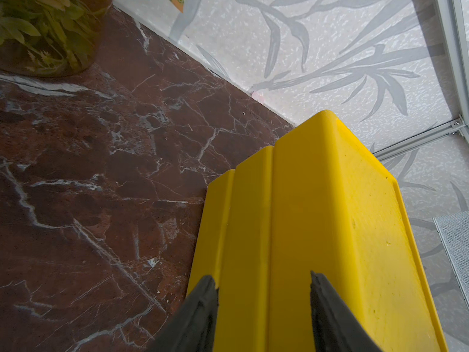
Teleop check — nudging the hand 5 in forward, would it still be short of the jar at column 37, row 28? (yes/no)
Yes

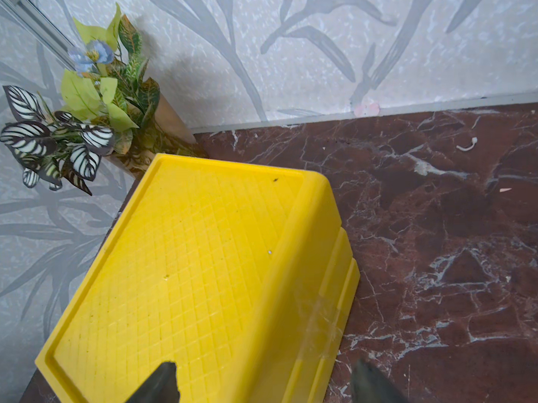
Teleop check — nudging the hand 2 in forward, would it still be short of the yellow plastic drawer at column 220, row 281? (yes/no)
Yes

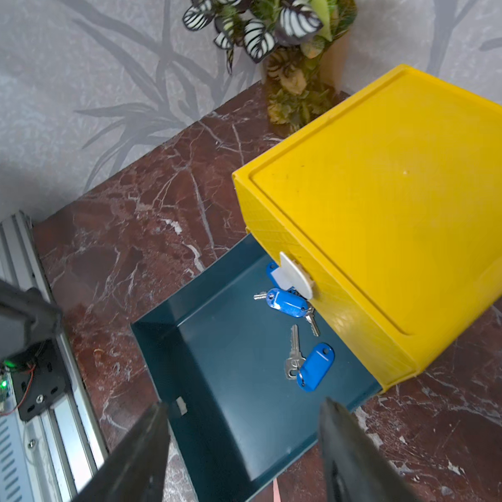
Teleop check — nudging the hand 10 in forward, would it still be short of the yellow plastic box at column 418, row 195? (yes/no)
No

